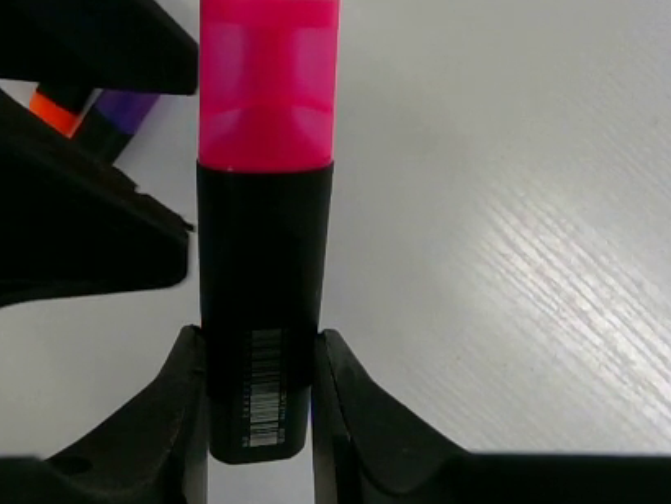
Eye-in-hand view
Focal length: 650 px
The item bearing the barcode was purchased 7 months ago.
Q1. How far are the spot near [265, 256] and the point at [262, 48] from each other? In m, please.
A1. 0.039 meters

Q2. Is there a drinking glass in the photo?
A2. No, there is no drinking glass in the photo.

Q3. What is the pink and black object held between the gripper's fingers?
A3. A highlighter

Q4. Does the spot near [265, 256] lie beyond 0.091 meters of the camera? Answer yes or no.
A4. Yes.

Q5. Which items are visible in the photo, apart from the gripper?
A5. Highlighters or markers and a pale surface

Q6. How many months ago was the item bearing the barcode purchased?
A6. The item bearing the barcode was purchased 7 months ago.

